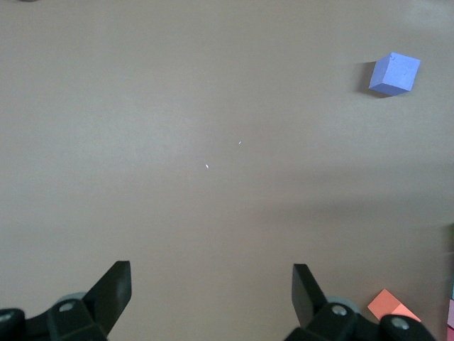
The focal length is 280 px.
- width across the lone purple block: 8 centimeters
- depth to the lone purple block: 53 centimeters
